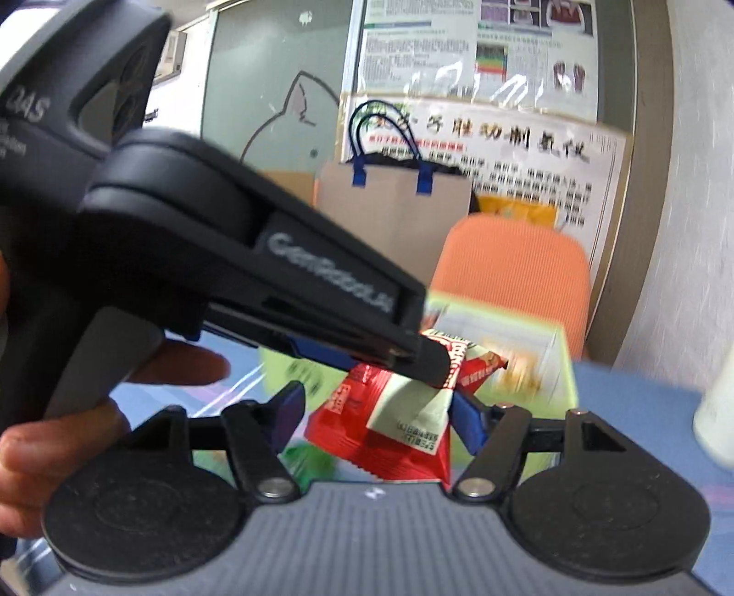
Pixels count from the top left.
Question: Estimate the camera's range to the point at column 556, row 184. Use cm. Roughly is fine. Digits only.
Answer: 88

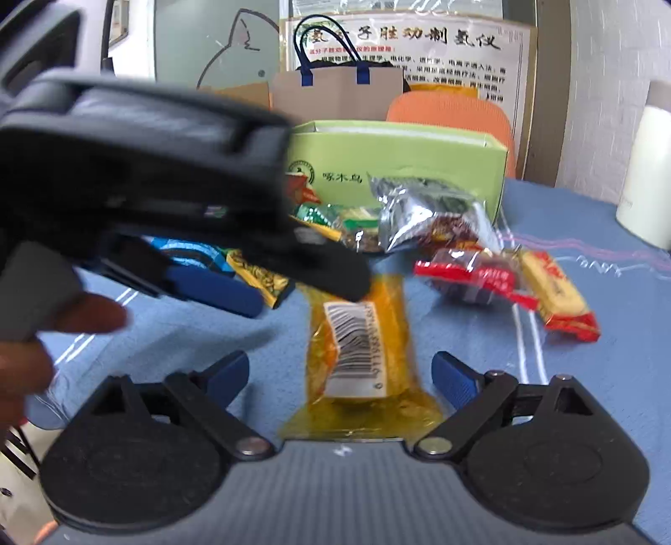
Question: Estimate the camera's range to the point at column 479, row 101. Use cm. Roughly is fine. Digits only.
Answer: 69

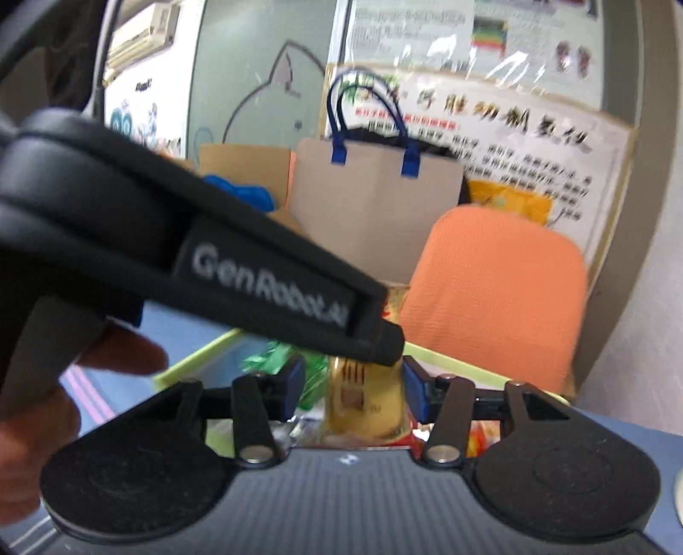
Question: Estimate the camera's range to the point at column 360, row 102. Use cm. Roughly is fine. Digits only.
Answer: 89

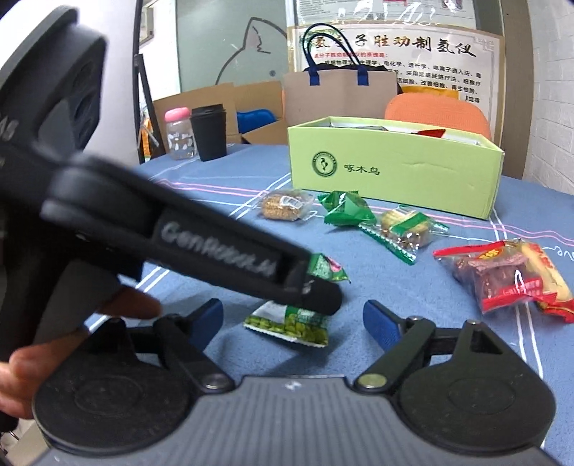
Question: Estimate the camera's range to the point at column 112, row 143. Use cm. Roughly is fine. Digits only.
Answer: 72

